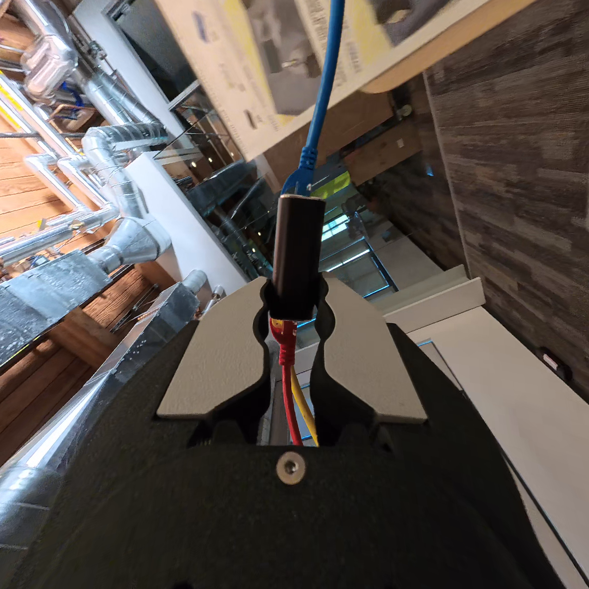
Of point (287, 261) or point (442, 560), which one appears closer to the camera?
point (442, 560)

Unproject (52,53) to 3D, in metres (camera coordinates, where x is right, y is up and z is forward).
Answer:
(-2.033, 2.028, 2.079)

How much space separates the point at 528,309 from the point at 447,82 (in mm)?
1980

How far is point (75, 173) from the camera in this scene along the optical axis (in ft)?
6.694

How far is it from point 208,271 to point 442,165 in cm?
274.9

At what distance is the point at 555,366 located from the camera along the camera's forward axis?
2077 mm

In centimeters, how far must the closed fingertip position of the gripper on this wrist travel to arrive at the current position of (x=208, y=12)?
36.3

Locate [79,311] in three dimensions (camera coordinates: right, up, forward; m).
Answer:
(-1.639, -0.130, 1.882)

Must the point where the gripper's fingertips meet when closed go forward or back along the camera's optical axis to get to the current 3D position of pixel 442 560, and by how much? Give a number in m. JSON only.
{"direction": "back", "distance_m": 0.105}

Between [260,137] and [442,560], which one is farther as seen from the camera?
[260,137]

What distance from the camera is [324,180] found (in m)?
4.455

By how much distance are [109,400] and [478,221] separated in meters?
3.214

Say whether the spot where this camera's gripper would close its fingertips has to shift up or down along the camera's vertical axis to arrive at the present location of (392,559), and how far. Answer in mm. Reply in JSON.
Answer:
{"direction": "down", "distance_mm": 50}

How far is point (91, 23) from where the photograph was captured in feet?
9.051

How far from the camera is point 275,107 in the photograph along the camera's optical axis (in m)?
0.319

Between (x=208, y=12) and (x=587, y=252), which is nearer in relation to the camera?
(x=208, y=12)

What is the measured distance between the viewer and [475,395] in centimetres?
234.9

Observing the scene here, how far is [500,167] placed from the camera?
5.612ft

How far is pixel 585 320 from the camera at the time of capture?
5.335 ft

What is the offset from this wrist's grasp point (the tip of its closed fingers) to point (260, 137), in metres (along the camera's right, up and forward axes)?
(-0.049, 0.225, 0.224)

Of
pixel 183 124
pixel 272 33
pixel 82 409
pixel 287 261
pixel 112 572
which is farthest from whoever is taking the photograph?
pixel 183 124

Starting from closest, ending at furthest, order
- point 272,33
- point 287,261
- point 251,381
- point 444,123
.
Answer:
point 251,381 → point 287,261 → point 272,33 → point 444,123

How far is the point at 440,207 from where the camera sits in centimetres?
300.5

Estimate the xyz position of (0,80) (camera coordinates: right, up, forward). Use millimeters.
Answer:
(-2158, 1574, 1815)

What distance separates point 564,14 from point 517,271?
1.651m

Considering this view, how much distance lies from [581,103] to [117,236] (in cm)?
303.3
